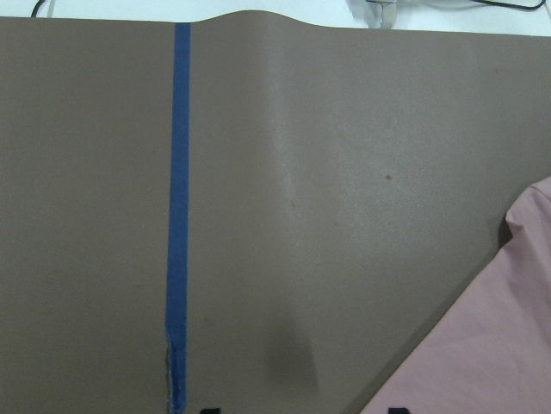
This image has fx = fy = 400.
Query: Figure out the depth difference between the spot at x=263, y=72 and the closer spot at x=7, y=377
Report lengths in centimetres.
Result: approx. 7.9 cm
Query: Figure out the depth difference between the spot at x=352, y=112 and the closer spot at x=412, y=325
Report lengths in centimetres.
Result: approx. 4.6 cm
Query: Figure out the depth difference between the spot at x=534, y=59 and the closer spot at x=33, y=163
Report lengths in centimetres.
Result: approx. 7.2 cm
Query: Checking: how far is the spot at x=372, y=180 from my camera right now, in centimetres?
Result: approx. 23.5 cm
Query: Roughly how far is the spot at x=352, y=112 from the spot at x=372, y=180 in the actual scene, in centimetres?
Result: approx. 4.8 cm
Query: how far is it the spot at x=33, y=163 to the spot at x=534, y=59
Report lengths in centimetres.
Result: approx. 33.7 cm
